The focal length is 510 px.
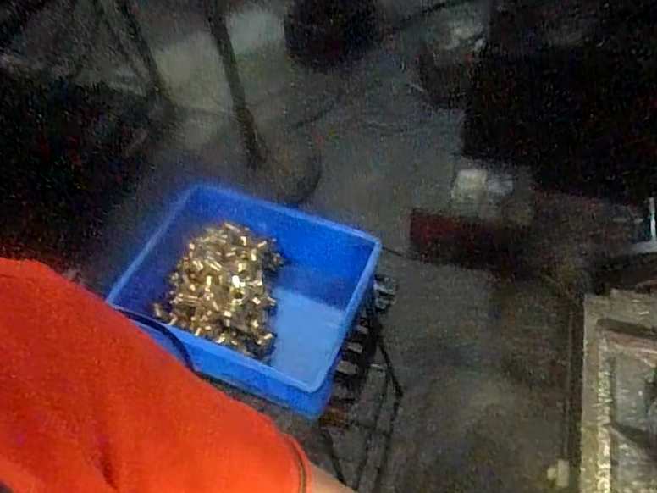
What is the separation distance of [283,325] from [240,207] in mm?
219

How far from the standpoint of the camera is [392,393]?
130.5 cm

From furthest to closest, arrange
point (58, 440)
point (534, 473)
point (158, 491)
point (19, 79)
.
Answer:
point (534, 473)
point (19, 79)
point (158, 491)
point (58, 440)

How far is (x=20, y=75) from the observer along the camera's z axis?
71.4 cm

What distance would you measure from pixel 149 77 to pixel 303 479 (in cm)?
57.3

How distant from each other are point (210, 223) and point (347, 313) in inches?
10.45

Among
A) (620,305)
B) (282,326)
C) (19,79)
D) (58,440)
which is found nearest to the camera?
(58,440)

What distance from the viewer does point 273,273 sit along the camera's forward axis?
0.856m

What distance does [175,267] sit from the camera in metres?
0.799

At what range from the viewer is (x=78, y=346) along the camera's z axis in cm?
19.8

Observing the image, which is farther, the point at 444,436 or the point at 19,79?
the point at 444,436

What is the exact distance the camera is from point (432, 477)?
4.410 feet

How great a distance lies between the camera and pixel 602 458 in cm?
51.5

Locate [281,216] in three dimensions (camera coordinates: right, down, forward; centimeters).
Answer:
(-7.2, -4.6, 77.8)

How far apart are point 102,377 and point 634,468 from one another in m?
0.504

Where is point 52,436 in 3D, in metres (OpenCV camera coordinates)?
(-0.100, 0.069, 0.184)

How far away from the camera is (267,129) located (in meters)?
0.647

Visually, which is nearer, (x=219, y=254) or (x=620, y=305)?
(x=620, y=305)

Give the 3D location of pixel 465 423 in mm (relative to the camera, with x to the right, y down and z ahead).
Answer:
(358, 464, 1335)

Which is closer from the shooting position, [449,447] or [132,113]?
[132,113]

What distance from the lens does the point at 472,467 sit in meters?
1.331

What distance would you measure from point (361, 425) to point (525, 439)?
41.9 centimetres

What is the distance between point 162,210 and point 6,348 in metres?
0.652
